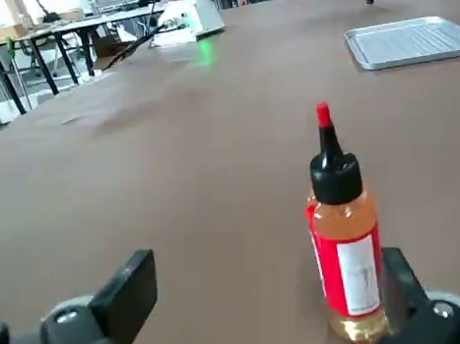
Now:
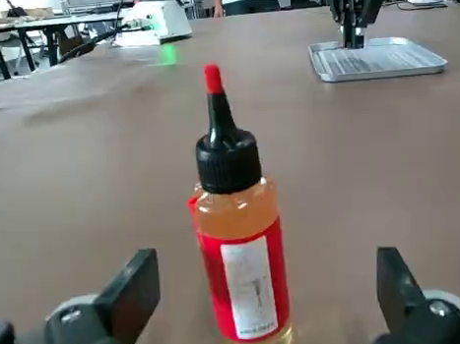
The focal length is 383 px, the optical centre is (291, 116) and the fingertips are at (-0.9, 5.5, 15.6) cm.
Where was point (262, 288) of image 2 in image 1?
[368, 276]
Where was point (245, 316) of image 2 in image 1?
[355, 298]
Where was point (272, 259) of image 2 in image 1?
[375, 253]
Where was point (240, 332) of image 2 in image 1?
[351, 310]
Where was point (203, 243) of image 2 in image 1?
[319, 242]
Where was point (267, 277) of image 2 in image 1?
[372, 267]
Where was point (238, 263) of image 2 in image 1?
[350, 258]
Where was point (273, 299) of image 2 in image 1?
[376, 283]
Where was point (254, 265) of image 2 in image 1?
[362, 259]
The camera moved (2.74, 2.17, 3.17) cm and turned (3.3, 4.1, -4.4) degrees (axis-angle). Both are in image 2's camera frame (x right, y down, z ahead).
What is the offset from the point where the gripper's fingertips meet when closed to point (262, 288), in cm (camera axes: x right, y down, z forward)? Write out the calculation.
In image 1: (368, 276)
Lens distortion: small
Without the rotation = (368, 276) rotated by (-3.3, -4.1, 4.4) degrees = (328, 305)
Parallax in x = 328 - 262 = 66 px
Pixels from centre = 328 - 291 = 37 px
Depth = (focal length * move right - pixels from centre * move ahead) / parallax = (383 * 2.74 - 37 * 3.17) / 66 = (1049.42 - 117.29) / 66 = 932.13 / 66 = 14.1 cm
Right of the camera = (x - centre x) * depth / focal length = (262 - 291) * 14.1 / 383 = -1.1 cm
Down from the camera = (y - centre y) * depth / focal length = (288 - 116) * 14.1 / 383 = 6.3 cm
Offset = (right, down, depth) - fingertips = (-1.1, 6.3, 14.1) - (-0.9, 5.5, 15.6) = (-0.2, 0.8, -1.5) cm
Would the fingertips close on that exact spot? yes
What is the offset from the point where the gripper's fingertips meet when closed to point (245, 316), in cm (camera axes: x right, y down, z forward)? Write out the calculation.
In image 1: (355, 298)
Lens distortion: small
Without the rotation = (355, 298) rotated by (-3.3, -4.1, 4.4) degrees = (313, 328)
Parallax in x = 313 - 245 = 68 px
Pixels from centre = 313 - 291 = 22 px
Depth = (focal length * move right - pixels from centre * move ahead) / parallax = (383 * 2.74 - 22 * 3.17) / 68 = (1049.42 - 69.74) / 68 = 979.68 / 68 = 14.4 cm
Right of the camera = (x - centre x) * depth / focal length = (245 - 291) * 14.4 / 383 = -1.7 cm
Down from the camera = (y - centre y) * depth / focal length = (316 - 116) * 14.4 / 383 = 7.5 cm
Offset = (right, down, depth) - fingertips = (-1.7, 7.5, 14.4) - (-0.9, 5.5, 15.6) = (-0.8, 2.0, -1.2) cm
Would the fingertips close on that exact spot? no
